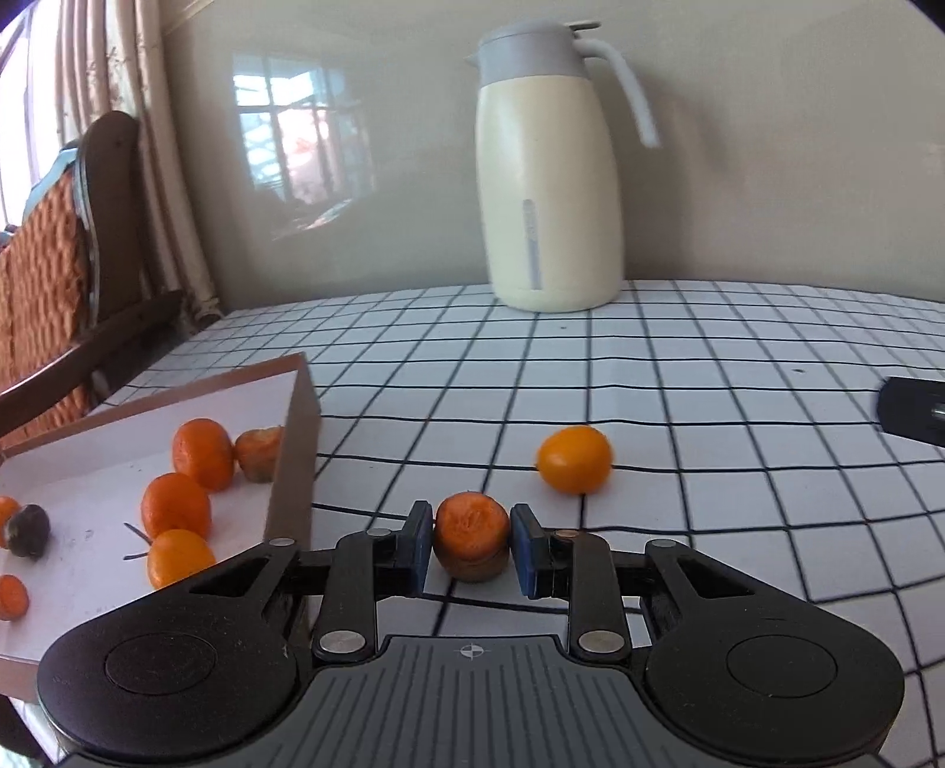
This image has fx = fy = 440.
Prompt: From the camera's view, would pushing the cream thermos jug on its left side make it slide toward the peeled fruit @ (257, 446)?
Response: No

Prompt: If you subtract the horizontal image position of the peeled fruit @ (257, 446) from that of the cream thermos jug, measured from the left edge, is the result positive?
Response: Yes

